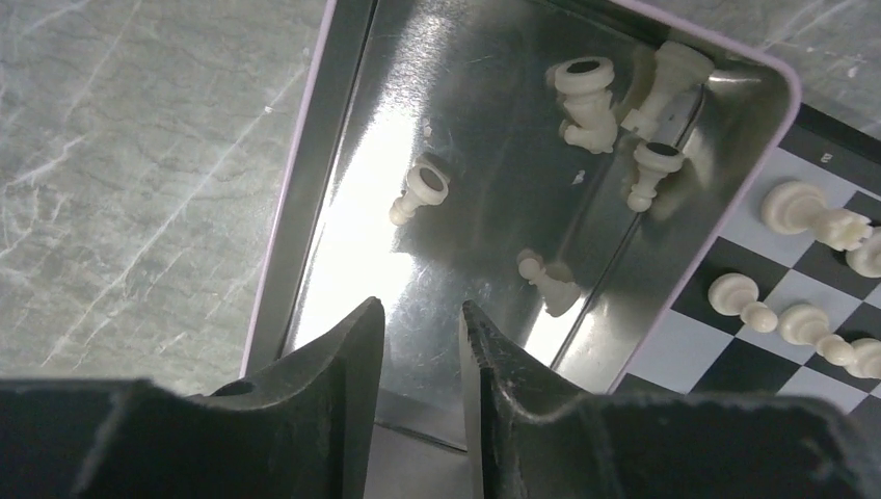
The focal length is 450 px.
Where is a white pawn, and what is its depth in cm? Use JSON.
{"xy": [732, 290], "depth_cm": 15.6}
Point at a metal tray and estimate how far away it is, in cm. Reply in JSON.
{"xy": [429, 85], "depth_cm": 15.4}
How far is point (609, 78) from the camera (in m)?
0.135
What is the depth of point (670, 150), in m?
0.149
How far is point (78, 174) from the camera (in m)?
0.176
